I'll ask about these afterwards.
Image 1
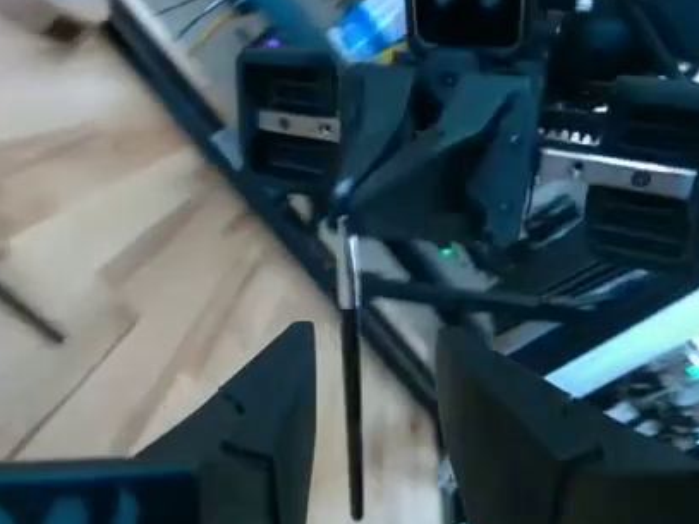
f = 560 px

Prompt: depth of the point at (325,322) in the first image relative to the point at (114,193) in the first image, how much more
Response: Along the viewing axis, the point at (325,322) in the first image lies beyond the point at (114,193) in the first image by 188 mm.

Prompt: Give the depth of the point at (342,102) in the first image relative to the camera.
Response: The picture puts the point at (342,102) in the first image at a depth of 217 mm.

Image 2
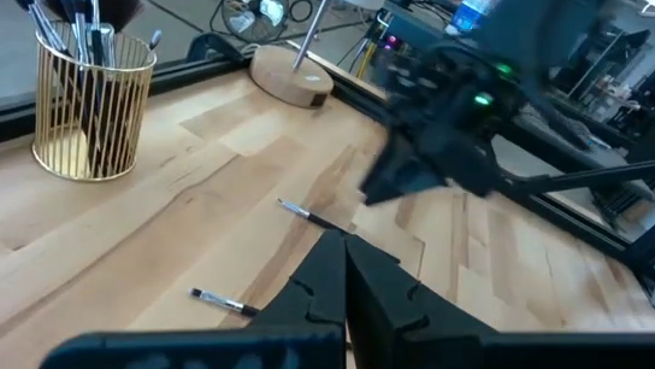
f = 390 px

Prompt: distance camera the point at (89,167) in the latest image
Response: The estimated depth of the point at (89,167) in the latest image from the camera is 305 mm.

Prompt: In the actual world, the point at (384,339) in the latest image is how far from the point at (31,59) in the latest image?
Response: Taking depth into account, the point at (384,339) in the latest image and the point at (31,59) in the latest image are 2327 mm apart.

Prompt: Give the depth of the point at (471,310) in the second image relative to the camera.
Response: The depth of the point at (471,310) in the second image is 397 mm.

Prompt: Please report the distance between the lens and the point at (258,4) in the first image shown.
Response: The picture puts the point at (258,4) in the first image shown at a depth of 879 mm.

